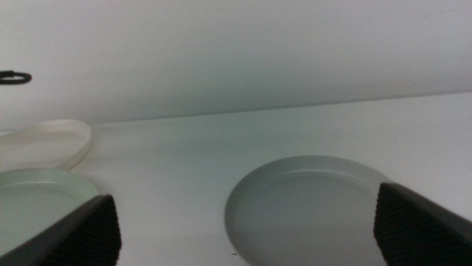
Which side, left or right, should the arm veer to deliberately nudge the green bowl at <37, 196>?
left
To keep the part of the green bowl at <37, 196> in view, which half of the photo should you cover, the left or right?
right
